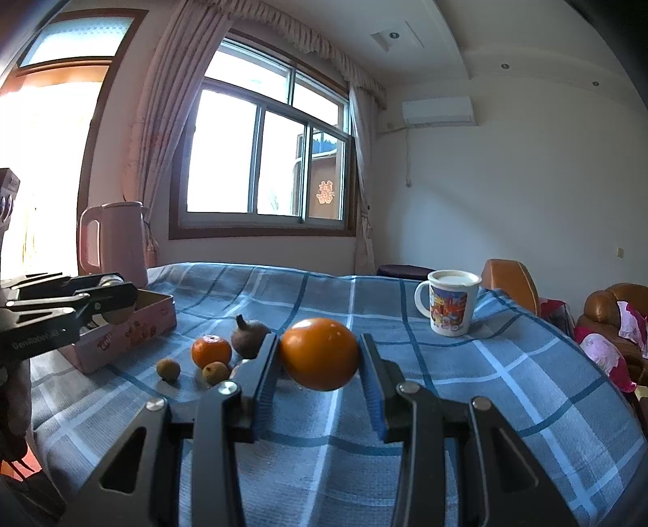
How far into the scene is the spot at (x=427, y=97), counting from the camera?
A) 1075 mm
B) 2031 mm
B
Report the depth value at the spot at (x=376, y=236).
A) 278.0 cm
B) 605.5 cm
A
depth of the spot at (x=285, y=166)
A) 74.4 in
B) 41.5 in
A
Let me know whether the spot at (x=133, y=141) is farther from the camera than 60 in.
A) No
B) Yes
A
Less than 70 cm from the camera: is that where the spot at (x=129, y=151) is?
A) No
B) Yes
A
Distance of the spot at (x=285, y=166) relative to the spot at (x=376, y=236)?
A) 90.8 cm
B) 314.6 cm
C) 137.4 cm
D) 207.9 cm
C
